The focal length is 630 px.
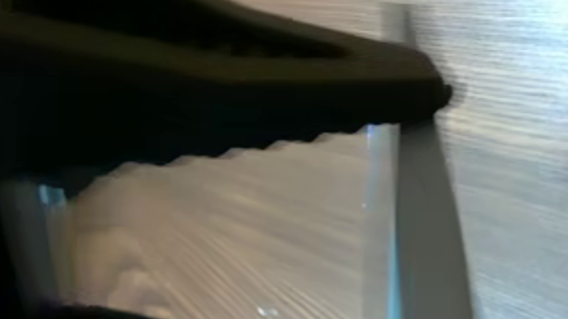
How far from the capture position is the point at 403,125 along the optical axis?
0.297ft

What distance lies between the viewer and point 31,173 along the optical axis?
7.5 centimetres

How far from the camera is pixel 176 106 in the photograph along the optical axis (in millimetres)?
75

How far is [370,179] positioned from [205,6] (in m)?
0.258

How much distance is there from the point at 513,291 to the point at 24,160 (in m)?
0.239

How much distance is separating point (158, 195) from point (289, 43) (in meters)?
0.511

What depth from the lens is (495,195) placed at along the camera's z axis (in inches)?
10.78

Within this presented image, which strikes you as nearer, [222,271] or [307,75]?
[307,75]

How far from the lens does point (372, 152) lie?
0.347 m

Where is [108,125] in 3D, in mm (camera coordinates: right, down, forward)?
(-19, -4, 74)

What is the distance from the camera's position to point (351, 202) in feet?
1.188

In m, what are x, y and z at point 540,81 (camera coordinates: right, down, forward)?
(0.109, -0.034, 0.253)

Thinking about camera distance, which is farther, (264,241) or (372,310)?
(264,241)

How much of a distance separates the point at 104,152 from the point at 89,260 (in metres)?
0.714

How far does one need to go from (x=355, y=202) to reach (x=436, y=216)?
0.271 meters

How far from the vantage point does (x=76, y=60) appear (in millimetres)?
70

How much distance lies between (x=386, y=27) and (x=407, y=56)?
0.251m

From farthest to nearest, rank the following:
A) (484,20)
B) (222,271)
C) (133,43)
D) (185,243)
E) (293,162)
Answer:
(185,243) > (222,271) > (293,162) > (484,20) > (133,43)

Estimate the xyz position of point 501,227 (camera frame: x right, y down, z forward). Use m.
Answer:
(0.099, 0.031, 0.271)

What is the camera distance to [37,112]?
7.1 centimetres

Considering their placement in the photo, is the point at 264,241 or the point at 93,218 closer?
the point at 264,241

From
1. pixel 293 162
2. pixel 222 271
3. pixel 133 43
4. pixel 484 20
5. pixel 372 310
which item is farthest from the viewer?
pixel 222 271

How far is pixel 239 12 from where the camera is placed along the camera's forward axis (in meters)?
0.097
